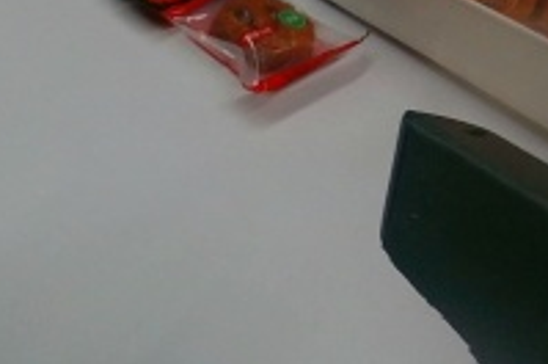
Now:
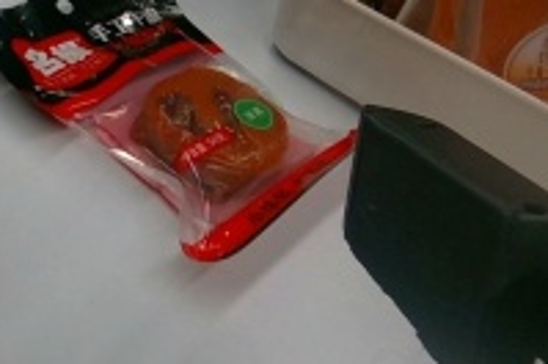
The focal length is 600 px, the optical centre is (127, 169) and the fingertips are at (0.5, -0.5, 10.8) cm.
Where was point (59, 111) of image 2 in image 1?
[165, 14]
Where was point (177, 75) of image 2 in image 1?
out of view
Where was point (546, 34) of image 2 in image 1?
out of view
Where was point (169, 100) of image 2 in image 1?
[235, 9]
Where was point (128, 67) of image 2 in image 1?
out of view
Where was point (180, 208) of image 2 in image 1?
[240, 73]
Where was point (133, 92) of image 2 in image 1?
[212, 6]
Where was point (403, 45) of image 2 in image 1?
out of view
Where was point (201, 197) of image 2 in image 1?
[254, 63]
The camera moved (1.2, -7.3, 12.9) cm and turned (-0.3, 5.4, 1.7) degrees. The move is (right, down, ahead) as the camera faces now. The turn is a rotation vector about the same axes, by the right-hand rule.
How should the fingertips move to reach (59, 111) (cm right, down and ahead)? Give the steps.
In image 1: (165, 14)
Lens distortion: small
With the camera's turn undone = (165, 14) rotated by (0.3, -5.4, -1.7) degrees = (104, 11)
Disparity in y = 11 - 111 = -100 px
Pixels from centre = 11 - 169 = -158 px
Depth = (focal length * move down - pixels from centre * move ahead) / disparity = (600 * (-7.3) - (-158) * 12.9) / (-100) = (-4380 - (-2038.2)) / (-100) = -2341.8 / (-100) = 23.4 cm
Right of the camera = (x - centre x) * depth / focal length = (59 - 127) * 23.4 / 600 = -2.7 cm
Down from the camera = (y - centre y) * depth / focal length = (111 - 169) * 23.4 / 600 = -2.3 cm
From the fingertips = (right, down, depth) - fingertips = (-2.7, -2.3, 23.4) - (0.5, -0.5, 10.8) = (-3.2, -1.8, 12.6) cm
Would the fingertips close on that exact spot? no
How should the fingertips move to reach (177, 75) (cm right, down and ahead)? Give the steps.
In image 1: out of view, so can't triangulate
Depth: about 25.4 cm
Right of the camera = (x - centre x) * depth / focal length = (177 - 127) * 25.4 / 600 = 2.1 cm
Down from the camera = (y - centre y) * depth / focal length = (75 - 169) * 25.4 / 600 = -4.0 cm
From the fingertips = (right, down, depth) - fingertips = (2.1, -4.0, 25.4) - (0.5, -0.5, 10.8) = (1.6, -3.5, 14.6) cm
Would the fingertips close on that exact spot? no
